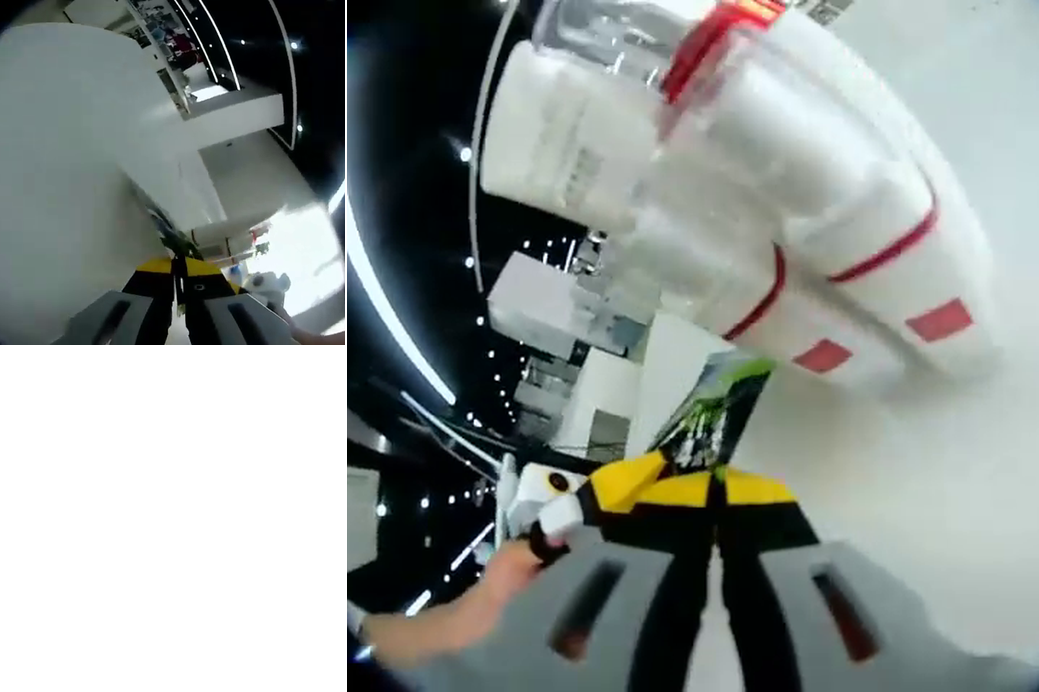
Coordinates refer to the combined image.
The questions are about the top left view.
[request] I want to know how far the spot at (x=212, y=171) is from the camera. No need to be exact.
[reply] The camera is 10 feet from the spot at (x=212, y=171).
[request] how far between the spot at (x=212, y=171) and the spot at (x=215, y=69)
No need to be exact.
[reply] I get 14 feet.
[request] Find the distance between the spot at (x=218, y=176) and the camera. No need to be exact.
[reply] Roughly 10 feet from the viewpoint.
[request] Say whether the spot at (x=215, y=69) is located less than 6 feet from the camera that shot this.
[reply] no
